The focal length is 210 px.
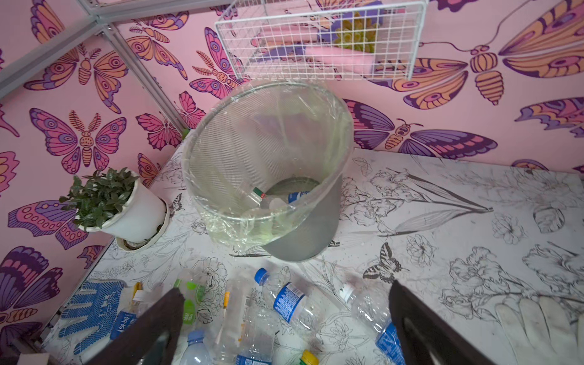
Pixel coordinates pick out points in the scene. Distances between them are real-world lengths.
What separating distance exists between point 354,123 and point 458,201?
0.968 ft

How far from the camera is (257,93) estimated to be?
397mm

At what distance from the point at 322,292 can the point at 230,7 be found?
58.2 cm

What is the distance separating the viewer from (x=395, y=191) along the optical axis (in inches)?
21.23

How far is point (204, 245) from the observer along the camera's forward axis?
56.4 cm

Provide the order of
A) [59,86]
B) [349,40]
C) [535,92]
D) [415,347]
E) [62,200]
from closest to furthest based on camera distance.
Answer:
[415,347], [349,40], [535,92], [62,200], [59,86]

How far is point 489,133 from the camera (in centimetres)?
48.2

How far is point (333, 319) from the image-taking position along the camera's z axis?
42.5cm

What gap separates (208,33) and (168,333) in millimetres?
608

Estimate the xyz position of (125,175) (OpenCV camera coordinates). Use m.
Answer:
(-0.438, -0.017, 0.543)

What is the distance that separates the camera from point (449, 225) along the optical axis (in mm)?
475

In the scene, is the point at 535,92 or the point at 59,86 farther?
the point at 59,86

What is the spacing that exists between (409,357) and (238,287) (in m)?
0.416

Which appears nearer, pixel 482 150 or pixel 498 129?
pixel 498 129

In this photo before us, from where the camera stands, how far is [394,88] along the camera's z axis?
474mm

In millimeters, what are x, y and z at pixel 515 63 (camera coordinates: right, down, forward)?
(385, -191, 374)

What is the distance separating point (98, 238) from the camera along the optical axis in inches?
26.11

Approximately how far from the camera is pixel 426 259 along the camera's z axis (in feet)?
1.480

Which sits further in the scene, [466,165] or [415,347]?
[466,165]

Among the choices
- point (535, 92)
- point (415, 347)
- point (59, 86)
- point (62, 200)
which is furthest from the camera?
point (59, 86)

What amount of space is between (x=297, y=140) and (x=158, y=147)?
62.6 cm

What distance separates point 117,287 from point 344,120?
26.48 inches

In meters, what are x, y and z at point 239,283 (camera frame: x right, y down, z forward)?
(-0.123, 0.219, 0.494)
